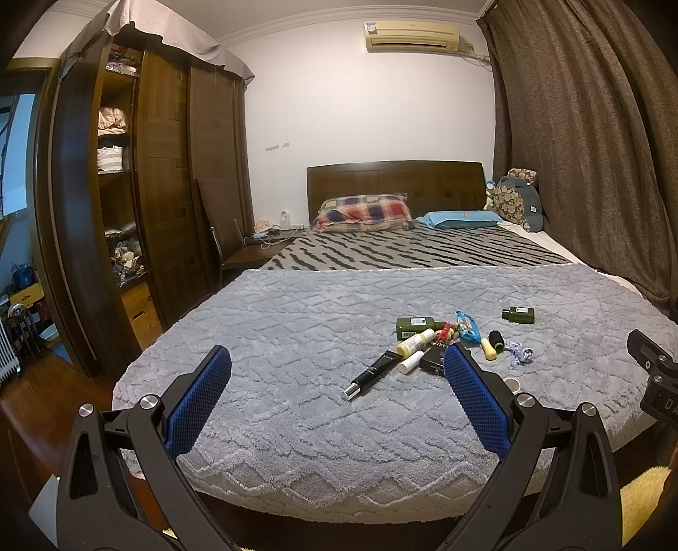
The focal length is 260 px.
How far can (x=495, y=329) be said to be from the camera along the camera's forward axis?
48.2cm

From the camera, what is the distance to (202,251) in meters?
1.559

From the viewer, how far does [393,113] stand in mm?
1820

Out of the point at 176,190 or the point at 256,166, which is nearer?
the point at 176,190

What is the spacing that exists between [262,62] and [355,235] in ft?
6.202

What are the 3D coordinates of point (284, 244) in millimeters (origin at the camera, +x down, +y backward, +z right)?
(-200, -1783, -389)

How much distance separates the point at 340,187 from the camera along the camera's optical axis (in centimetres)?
201.1

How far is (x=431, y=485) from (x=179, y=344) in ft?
1.846

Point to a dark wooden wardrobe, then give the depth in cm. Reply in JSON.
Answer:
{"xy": [127, 212], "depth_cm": 99.6}

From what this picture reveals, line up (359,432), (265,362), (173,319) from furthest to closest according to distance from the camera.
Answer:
(173,319)
(265,362)
(359,432)

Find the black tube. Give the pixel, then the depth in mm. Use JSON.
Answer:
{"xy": [373, 373], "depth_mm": 398}

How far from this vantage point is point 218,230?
1.571 metres

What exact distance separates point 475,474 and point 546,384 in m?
0.192

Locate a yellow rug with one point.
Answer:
[644, 500]

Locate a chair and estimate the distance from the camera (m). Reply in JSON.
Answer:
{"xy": [225, 237], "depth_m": 1.651}

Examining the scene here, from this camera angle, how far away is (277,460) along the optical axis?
27.1 cm

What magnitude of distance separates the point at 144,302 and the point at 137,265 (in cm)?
20.2

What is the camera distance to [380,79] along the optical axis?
1726mm

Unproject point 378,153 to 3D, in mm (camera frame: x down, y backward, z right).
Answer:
(-971, -1947, 308)

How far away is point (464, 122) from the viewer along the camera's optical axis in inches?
68.86

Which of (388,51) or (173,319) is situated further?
(388,51)
